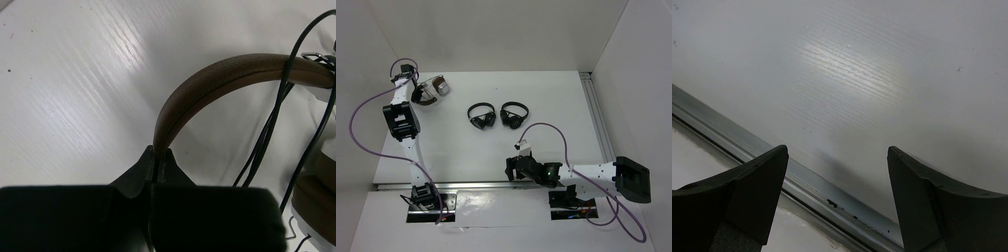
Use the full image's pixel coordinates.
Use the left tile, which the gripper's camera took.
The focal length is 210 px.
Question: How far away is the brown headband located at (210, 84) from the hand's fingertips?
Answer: around 6.6 cm

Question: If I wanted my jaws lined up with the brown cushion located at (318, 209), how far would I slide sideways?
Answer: right 11.8 cm

